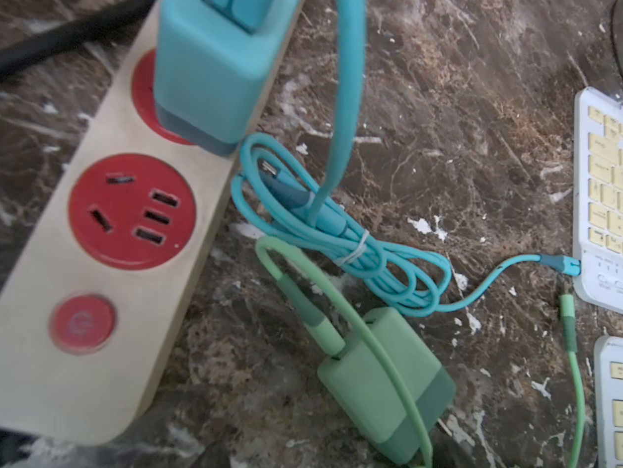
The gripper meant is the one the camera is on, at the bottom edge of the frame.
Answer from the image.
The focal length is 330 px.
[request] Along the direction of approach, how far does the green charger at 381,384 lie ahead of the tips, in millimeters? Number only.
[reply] 34
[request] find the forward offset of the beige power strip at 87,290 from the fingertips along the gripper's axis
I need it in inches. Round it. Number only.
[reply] 1
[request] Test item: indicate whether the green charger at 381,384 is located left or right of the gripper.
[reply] right
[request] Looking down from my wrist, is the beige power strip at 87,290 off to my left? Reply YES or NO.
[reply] YES
